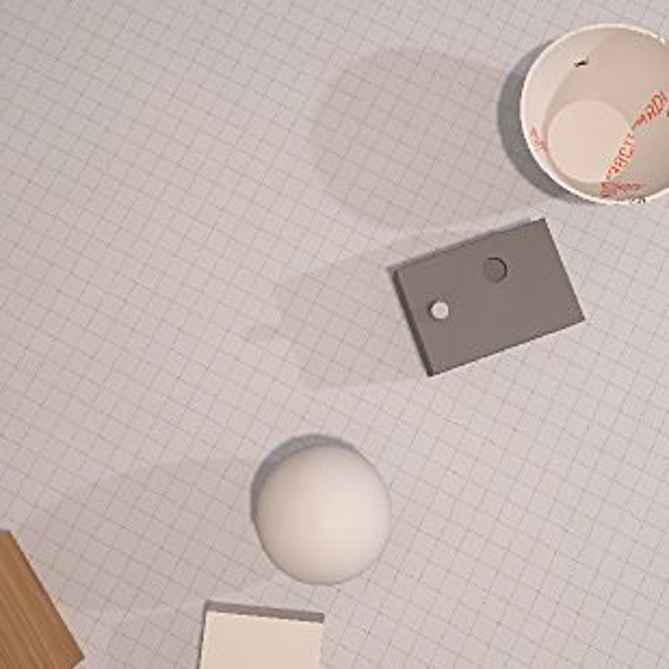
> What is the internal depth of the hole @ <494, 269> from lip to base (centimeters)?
about 0.5 cm
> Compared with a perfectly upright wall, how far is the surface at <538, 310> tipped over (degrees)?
about 90 deg
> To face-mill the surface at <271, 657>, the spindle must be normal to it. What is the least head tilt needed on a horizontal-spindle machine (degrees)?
about 90 deg
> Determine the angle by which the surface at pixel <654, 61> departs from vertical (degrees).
about 21 deg
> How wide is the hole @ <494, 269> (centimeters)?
about 1.1 cm
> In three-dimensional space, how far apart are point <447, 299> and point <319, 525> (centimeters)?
about 11.0 cm
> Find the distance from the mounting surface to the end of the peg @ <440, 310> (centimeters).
about 1.2 cm
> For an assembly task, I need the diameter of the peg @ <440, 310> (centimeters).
about 0.7 cm
